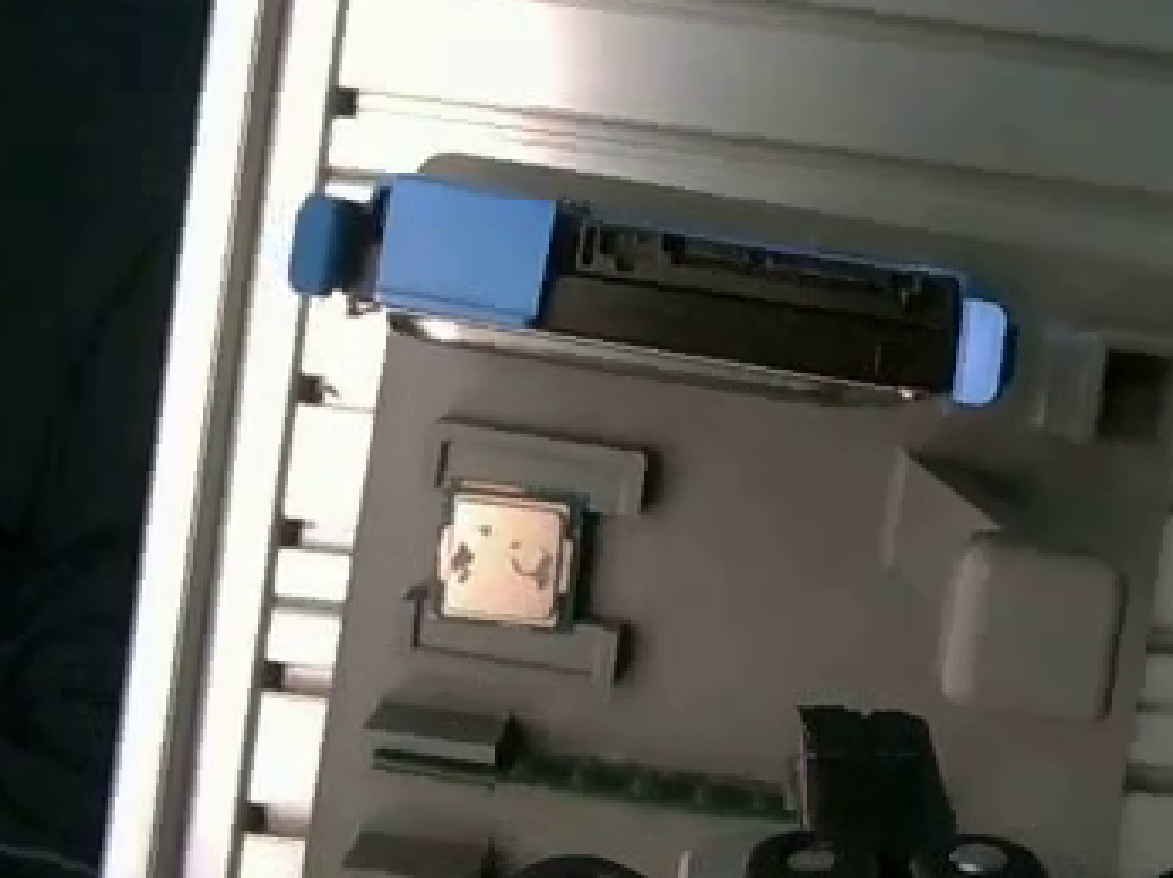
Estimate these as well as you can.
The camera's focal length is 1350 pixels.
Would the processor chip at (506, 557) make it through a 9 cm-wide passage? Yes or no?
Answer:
yes
